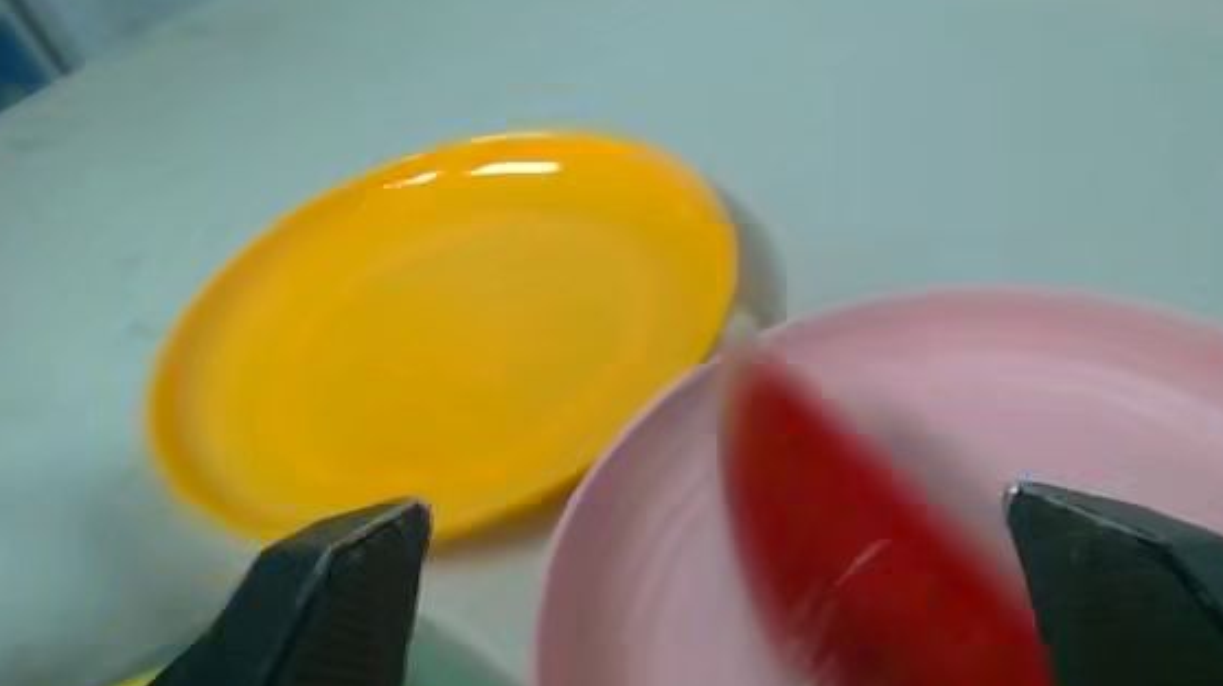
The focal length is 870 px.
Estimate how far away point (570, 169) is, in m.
0.35
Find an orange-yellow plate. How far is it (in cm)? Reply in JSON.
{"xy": [307, 382], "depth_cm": 31.1}
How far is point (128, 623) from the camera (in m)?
0.26
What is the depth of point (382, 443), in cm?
28.2
